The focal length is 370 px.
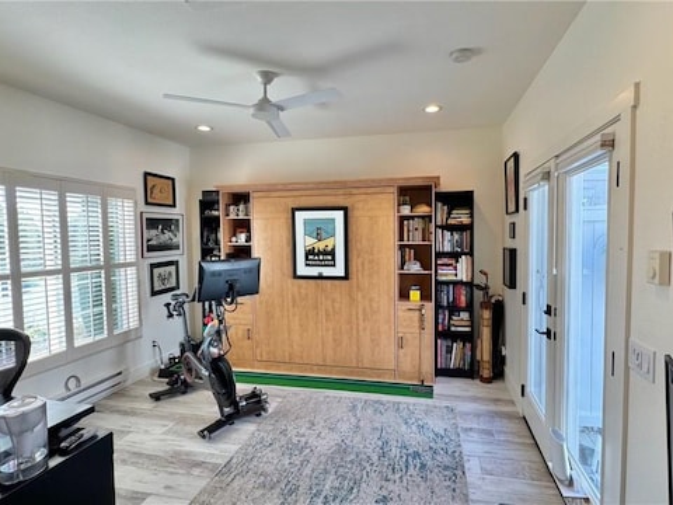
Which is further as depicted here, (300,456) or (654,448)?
(300,456)

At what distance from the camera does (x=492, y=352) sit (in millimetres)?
3980

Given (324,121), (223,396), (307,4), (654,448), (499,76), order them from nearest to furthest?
(654,448), (307,4), (499,76), (223,396), (324,121)

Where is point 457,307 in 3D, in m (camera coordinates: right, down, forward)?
(1.40, 0.63, 4.14)

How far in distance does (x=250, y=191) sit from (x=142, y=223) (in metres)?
1.25

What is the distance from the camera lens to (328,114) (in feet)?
12.0

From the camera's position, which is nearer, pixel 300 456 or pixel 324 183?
pixel 300 456

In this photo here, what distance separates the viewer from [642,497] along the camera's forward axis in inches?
52.6

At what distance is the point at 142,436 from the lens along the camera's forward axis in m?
3.08

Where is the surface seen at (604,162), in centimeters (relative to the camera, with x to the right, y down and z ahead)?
(127, -43, 166)

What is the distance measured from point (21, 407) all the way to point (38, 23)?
6.60 feet

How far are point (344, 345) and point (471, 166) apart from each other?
2.54 m

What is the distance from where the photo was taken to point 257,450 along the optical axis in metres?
2.83

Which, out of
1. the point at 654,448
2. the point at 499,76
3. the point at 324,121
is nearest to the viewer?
the point at 654,448

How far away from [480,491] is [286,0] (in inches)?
118

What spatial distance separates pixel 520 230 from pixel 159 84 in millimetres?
3221

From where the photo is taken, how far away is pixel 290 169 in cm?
479

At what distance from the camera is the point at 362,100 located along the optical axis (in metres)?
3.25

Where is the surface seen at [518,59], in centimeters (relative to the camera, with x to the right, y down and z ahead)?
(123, -130, 241)

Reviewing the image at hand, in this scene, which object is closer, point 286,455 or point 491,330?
point 286,455

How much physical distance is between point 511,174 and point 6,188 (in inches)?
167

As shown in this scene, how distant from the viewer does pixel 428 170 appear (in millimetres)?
4339

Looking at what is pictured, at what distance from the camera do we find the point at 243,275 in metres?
3.36
